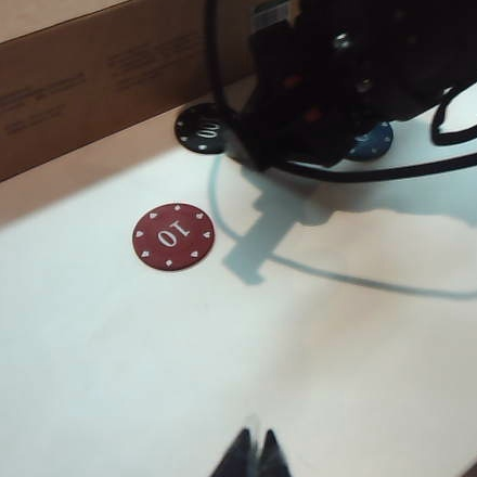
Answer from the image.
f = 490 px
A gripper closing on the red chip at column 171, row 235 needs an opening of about 3.9cm.
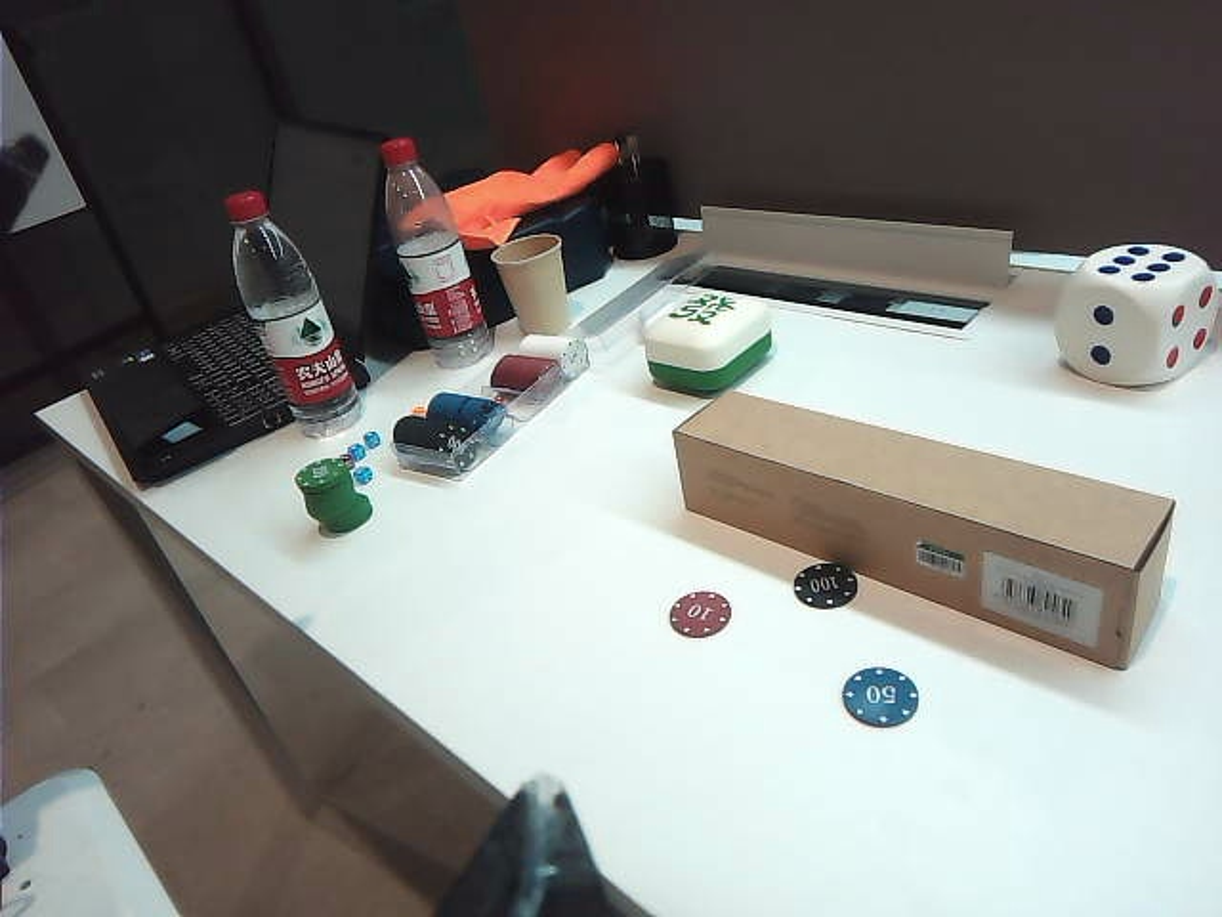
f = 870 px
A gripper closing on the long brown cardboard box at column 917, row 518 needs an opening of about 9.2cm.
